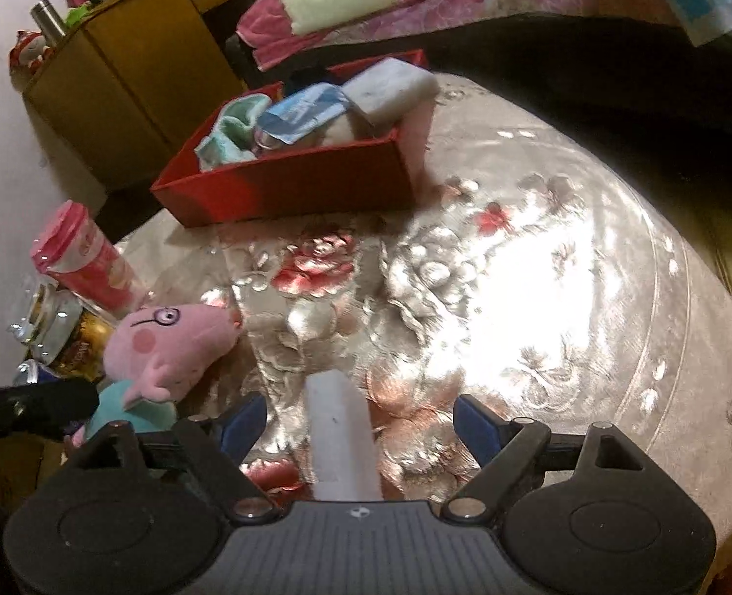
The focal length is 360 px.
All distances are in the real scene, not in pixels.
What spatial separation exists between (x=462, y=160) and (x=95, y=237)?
13.95 inches

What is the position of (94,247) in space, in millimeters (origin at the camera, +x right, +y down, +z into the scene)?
(-260, -52, 277)

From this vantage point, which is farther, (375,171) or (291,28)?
(291,28)

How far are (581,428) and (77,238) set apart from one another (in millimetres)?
416

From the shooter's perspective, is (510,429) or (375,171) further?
(375,171)

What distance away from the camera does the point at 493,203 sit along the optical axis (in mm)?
267

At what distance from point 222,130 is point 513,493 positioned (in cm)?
38.4

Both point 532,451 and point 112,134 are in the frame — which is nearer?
point 532,451

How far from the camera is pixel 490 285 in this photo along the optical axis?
0.232 metres

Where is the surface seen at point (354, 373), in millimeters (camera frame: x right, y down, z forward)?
(-7, 48, 230)

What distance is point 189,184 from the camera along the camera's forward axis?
0.319 metres

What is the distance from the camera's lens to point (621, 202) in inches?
9.04

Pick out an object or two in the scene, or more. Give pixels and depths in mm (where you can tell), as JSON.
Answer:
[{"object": "red box", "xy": [297, 185], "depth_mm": 295}, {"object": "pig plush", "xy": [169, 341], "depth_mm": 219}, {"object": "wooden cabinet", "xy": [127, 72], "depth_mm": 589}, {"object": "white oblong block", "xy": [340, 434]}]

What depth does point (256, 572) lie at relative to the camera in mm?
39

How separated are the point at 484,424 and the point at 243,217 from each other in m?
0.321

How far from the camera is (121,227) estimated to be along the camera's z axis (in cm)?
99.7

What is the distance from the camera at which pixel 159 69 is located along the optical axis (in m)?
0.666

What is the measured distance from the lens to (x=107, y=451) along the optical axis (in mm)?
67
